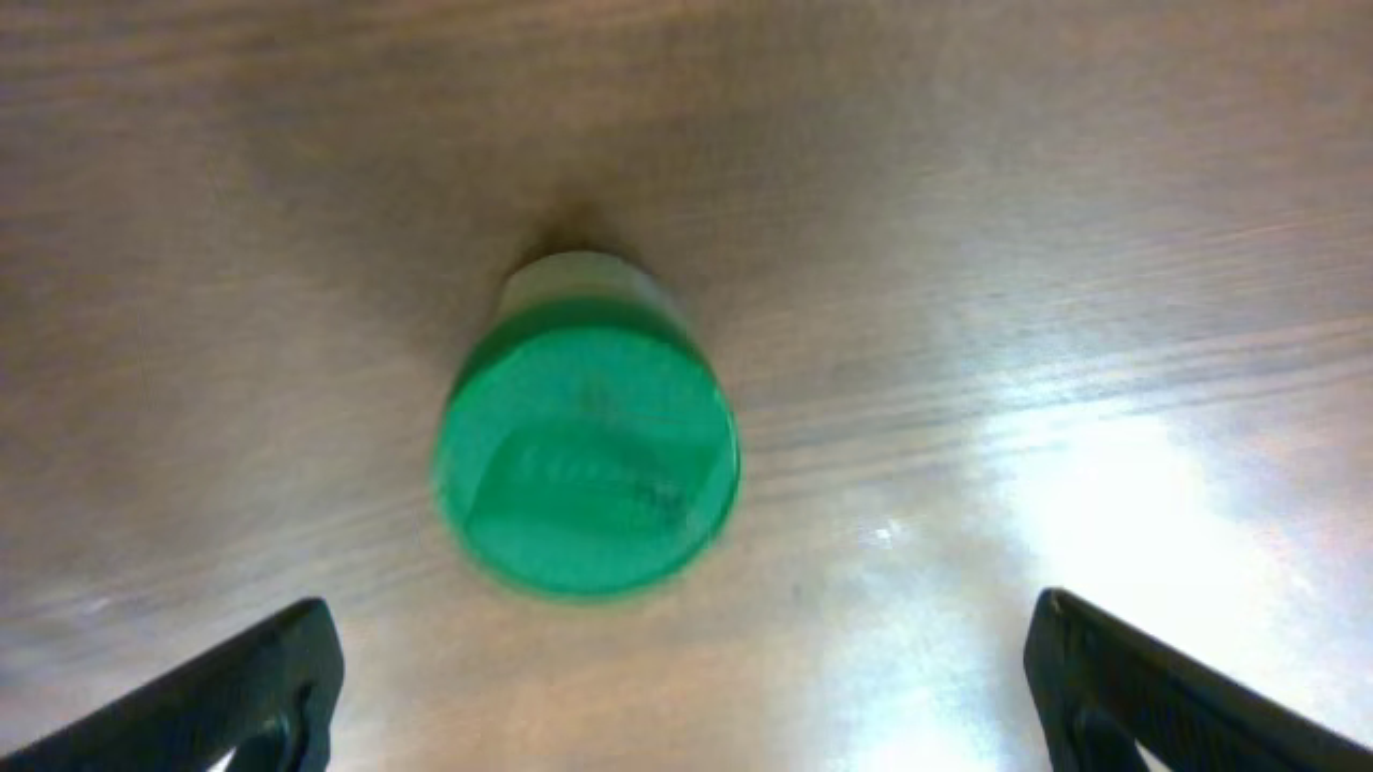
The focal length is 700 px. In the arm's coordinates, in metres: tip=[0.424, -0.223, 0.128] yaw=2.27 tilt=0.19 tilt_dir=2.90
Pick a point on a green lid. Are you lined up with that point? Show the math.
Green lid: pixel (588, 440)
Spot straight below the gripper: (646, 470)
Error right in the image ≈ -0.011 m
Error up in the image ≈ 0.007 m
Image right, in the arm's axes = (cos(yaw), sin(yaw)) = (cos(2.27), sin(2.27)) = (-0.644, 0.765)
Image up, in the arm's axes = (-sin(yaw), cos(yaw)) = (-0.765, -0.644)
Move = error right × image right + error up × image up = -0.011 × (-0.644, 0.765) + 0.007 × (-0.765, -0.644) = (0.002, -0.013) m
Goal = tip + move = (0.424, -0.223) + (0.002, -0.013) = (0.426, -0.236) m
Length of the move = √(0.002² + (-0.013)²) = 0.013 m
Lined up (within 0.02 m)? 0.013 < 0.02, so yes
